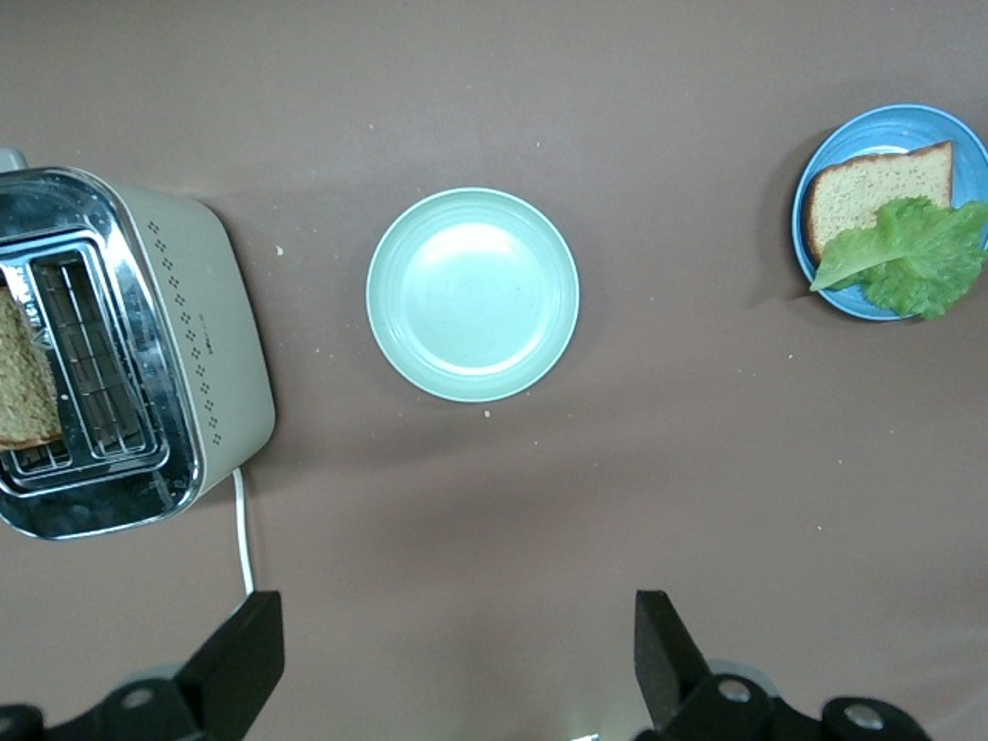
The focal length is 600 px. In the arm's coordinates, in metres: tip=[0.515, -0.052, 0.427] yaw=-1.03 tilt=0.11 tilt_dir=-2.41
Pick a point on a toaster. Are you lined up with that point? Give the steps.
Toaster: at (121, 274)
Going straight down, the gripper lands at: (478, 355)
Gap right in the picture ≈ -0.231 m
Gap up in the picture ≈ 0.089 m
Picture right, in the arm's axes = (cos(yaw), sin(yaw)) = (cos(-1.03), sin(-1.03)) = (0.515, -0.857)
Picture up, in the arm's axes = (-sin(yaw), cos(yaw)) = (0.857, 0.515)
Move = gap right × picture right + gap up × picture up = -0.231 × (0.515, -0.857) + 0.089 × (0.857, 0.515) = (-0.043, 0.244) m
New position = tip + move = (0.515, -0.052) + (-0.043, 0.244) = (0.472, 0.192) m
Distance to move = √((-0.043)² + 0.244²) = 0.248 m
Lined up (within 0.02 m)? 0.248 ≥ 0.02, so no
